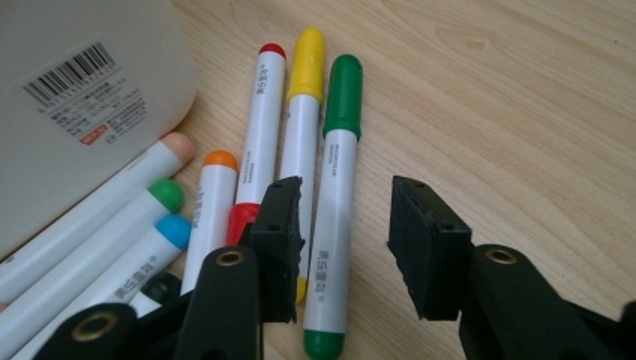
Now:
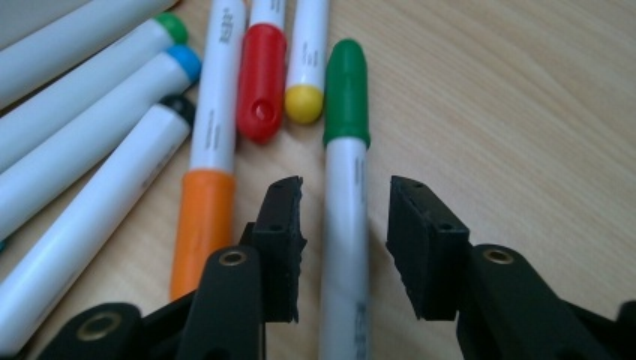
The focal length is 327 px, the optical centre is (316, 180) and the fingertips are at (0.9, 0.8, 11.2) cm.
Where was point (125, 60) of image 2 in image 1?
[118, 236]
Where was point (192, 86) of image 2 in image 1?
[181, 254]
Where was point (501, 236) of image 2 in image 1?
out of view
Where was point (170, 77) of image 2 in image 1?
[158, 255]
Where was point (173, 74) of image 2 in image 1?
[160, 251]
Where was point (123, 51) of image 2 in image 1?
[120, 225]
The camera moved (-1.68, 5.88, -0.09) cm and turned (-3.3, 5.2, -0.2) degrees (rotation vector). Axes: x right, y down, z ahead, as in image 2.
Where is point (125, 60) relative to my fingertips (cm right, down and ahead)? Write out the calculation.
In image 1: (118, 236)
Lens distortion: small
Without the rotation = (118, 236) rotated by (3.3, -5.2, 0.2) degrees = (77, 219)
Parallax in y = 219 - 60 = 159 px
Pixels from centre = 219 - 180 = 39 px
Depth = (focal length · move down - pixels from centre · move ahead) / parallax = (327 · 5.88 - 39 · (-0.09)) / 159 = (1922.76 - (-3.51)) / 159 = 1926.27 / 159 = 12.1 cm
Right of the camera = (x - centre x) · depth / focal length = (125 - 316) · 12.1 / 327 = -7.1 cm
Down from the camera = (y - centre y) · depth / focal length = (60 - 180) · 12.1 / 327 = -4.4 cm
From the fingertips = (right, down, depth) - fingertips = (-7.1, -4.4, 12.1) - (0.9, 0.8, 11.2) = (-8.0, -5.2, 0.9) cm
Between the fingers? no
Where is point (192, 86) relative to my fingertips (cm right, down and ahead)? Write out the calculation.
In image 1: (181, 254)
Lens distortion: small
Without the rotation = (181, 254) rotated by (3.3, -5.2, 0.2) degrees = (146, 237)
Parallax in y = 237 - 86 = 151 px
Pixels from centre = 237 - 180 = 57 px
Depth = (focal length · move down - pixels from centre · move ahead) / parallax = (327 · 5.88 - 57 · (-0.09)) / 151 = (1922.76 - (-5.13)) / 151 = 1927.89 / 151 = 12.8 cm
Right of the camera = (x - centre x) · depth / focal length = (192 - 316) · 12.8 / 327 = -4.9 cm
Down from the camera = (y - centre y) · depth / focal length = (86 - 180) · 12.8 / 327 = -3.7 cm
From the fingertips = (right, down, depth) - fingertips = (-4.9, -3.7, 12.8) - (0.9, 0.8, 11.2) = (-5.8, -4.5, 1.6) cm
Between the fingers? no
